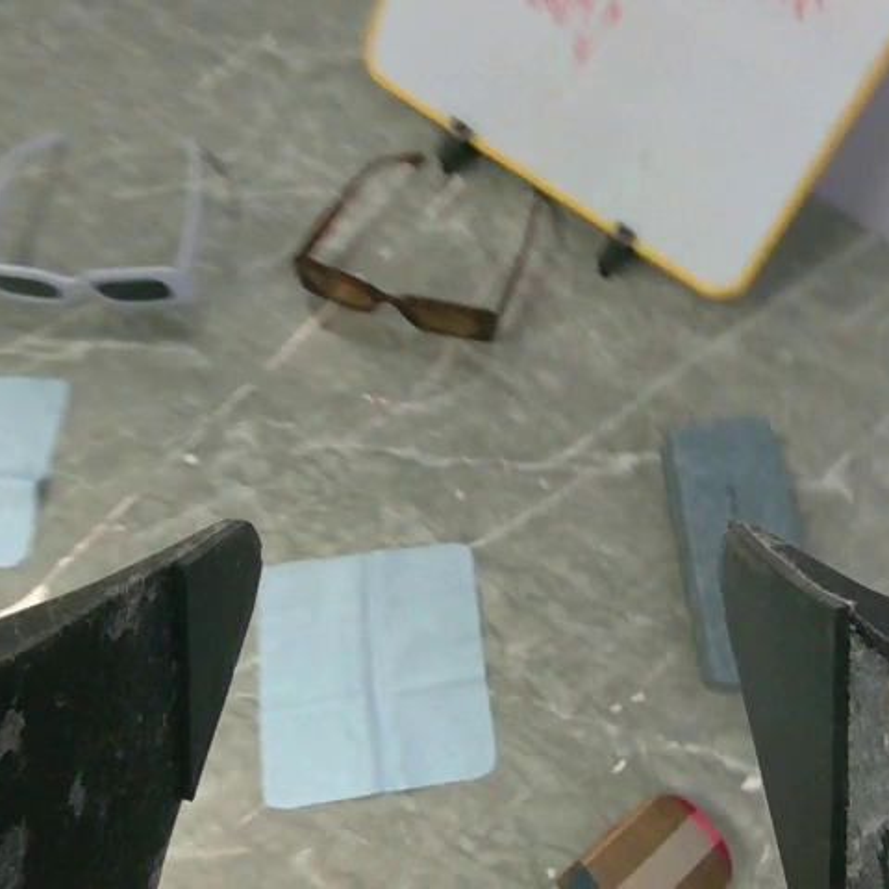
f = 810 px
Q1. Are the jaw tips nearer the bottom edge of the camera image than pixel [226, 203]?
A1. yes

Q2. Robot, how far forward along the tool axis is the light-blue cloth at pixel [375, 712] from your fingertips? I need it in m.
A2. 0.098 m

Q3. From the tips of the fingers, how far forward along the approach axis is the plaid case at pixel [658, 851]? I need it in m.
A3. 0.022 m

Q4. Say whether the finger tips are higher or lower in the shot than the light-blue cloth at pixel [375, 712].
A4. higher

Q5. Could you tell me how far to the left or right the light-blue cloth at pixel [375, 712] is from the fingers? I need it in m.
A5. left by 0.078 m

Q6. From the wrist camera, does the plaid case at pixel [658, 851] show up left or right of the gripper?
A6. right

